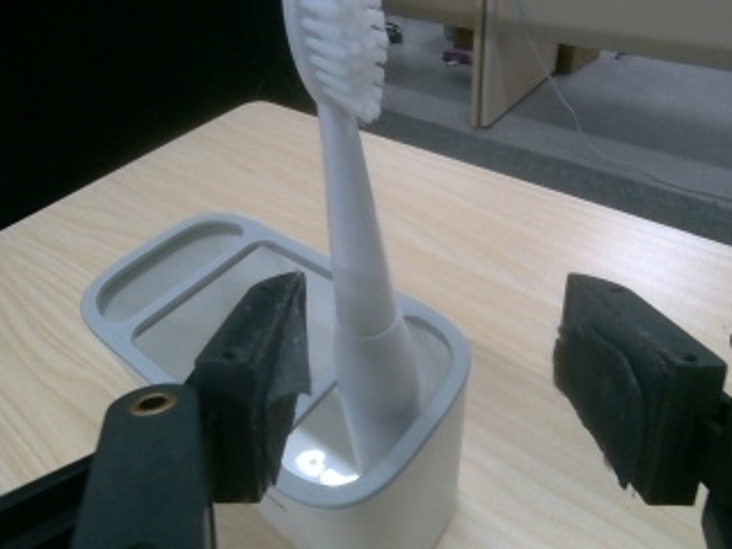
Okay, the grey holder located at x=193, y=325 versus the white toothbrush located at x=355, y=229: which one's closer to the camera?
The white toothbrush is closer.

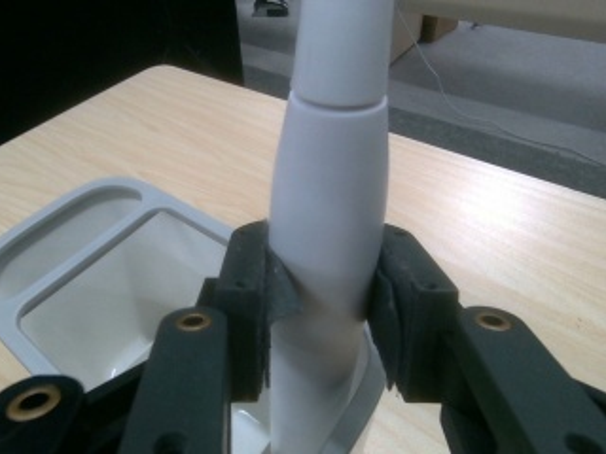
Okay, the spot at x=451, y=125 versus the white handle located at x=332, y=218: which one's closer to the camera?
The white handle located at x=332, y=218 is closer.

